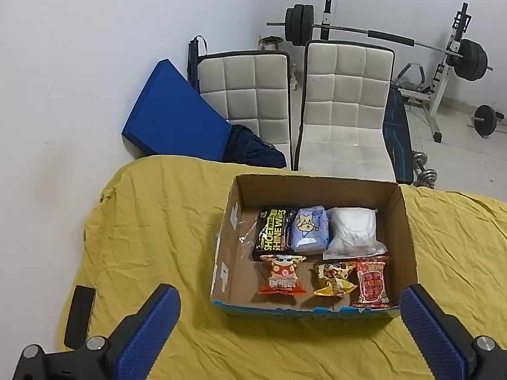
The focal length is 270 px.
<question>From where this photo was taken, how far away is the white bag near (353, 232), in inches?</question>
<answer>Somewhere near 19.7 inches.</answer>
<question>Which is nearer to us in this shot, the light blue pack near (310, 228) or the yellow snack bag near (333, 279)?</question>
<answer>The yellow snack bag is nearer the lens.</answer>
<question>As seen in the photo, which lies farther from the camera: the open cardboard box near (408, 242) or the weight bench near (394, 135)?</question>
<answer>My answer is the weight bench.</answer>
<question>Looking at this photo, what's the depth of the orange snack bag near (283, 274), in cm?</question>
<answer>I'd say 45.9 centimeters.</answer>
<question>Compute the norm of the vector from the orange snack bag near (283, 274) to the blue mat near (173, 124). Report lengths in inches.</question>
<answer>About 24.2 inches, straight-line.</answer>
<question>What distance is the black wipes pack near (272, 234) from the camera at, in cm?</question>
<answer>It's about 53.6 centimeters away.</answer>
